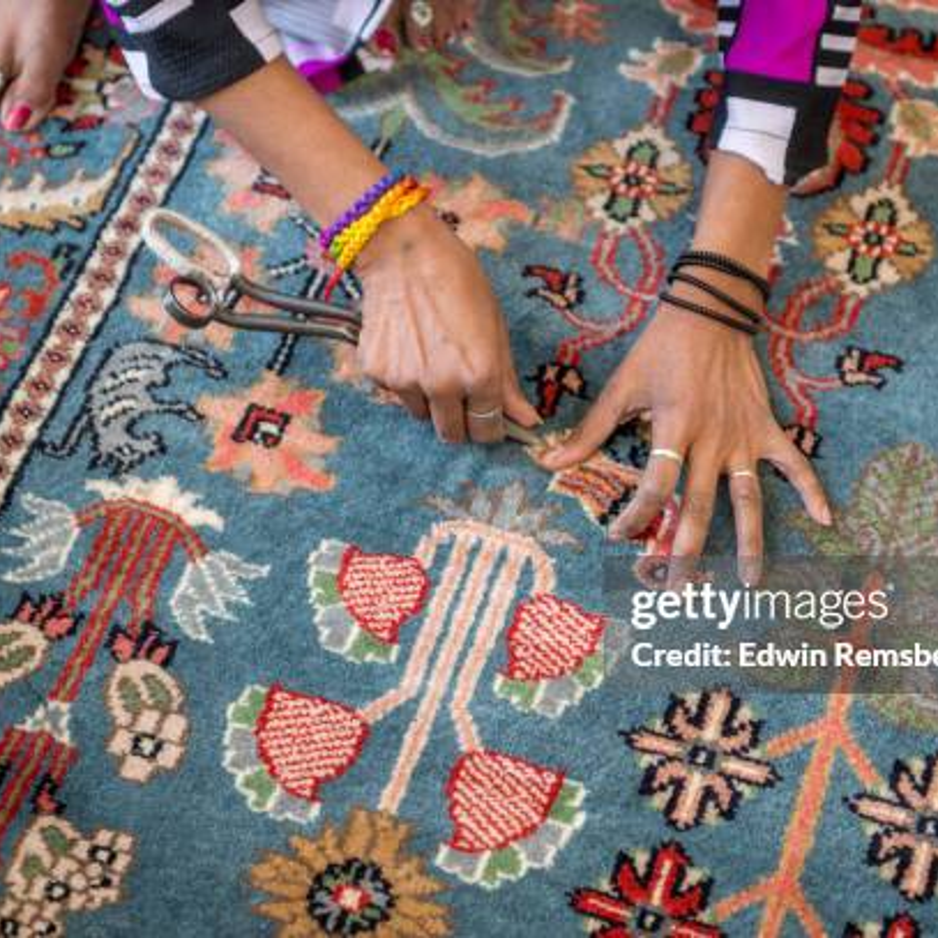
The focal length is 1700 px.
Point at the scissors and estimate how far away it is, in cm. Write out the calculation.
Position in the image: (231, 286)
Edge pixels: (144, 240), (545, 443)
Span in pixels = √((545 - 144)² + (443 - 240)²) = 449 px
True span ≈ 23.0 cm
Depth = focal length × true span / span in pixels = 1700 × 23.0 / 449 = 87.1 cm
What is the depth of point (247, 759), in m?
0.83
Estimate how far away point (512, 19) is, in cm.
101.0
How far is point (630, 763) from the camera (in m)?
0.83
